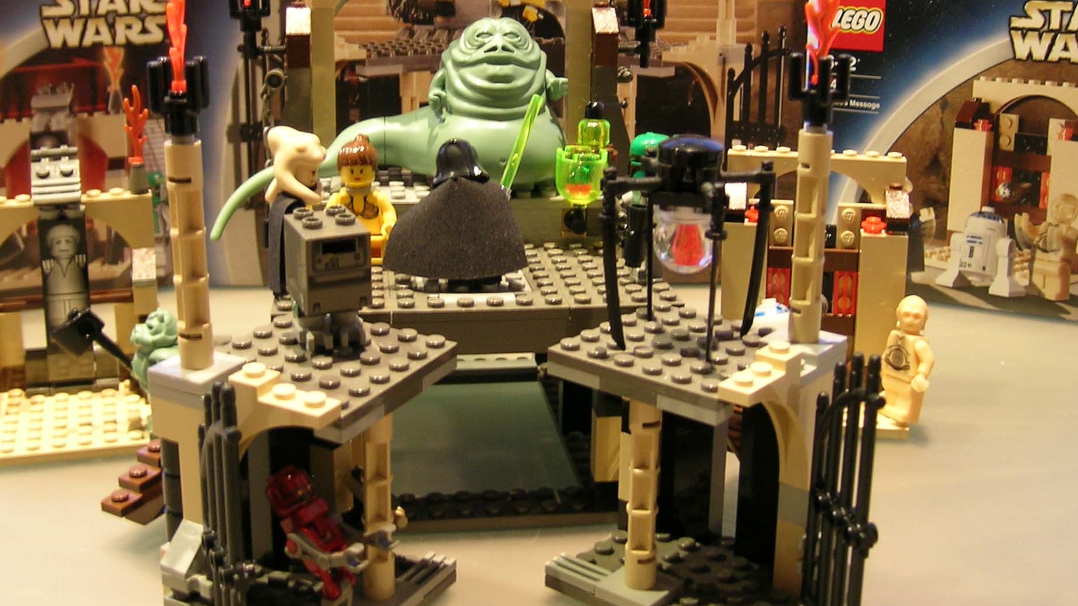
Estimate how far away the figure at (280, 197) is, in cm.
34.4
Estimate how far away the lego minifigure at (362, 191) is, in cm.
36.4
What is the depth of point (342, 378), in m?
0.286
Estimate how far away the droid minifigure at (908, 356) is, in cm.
40.5
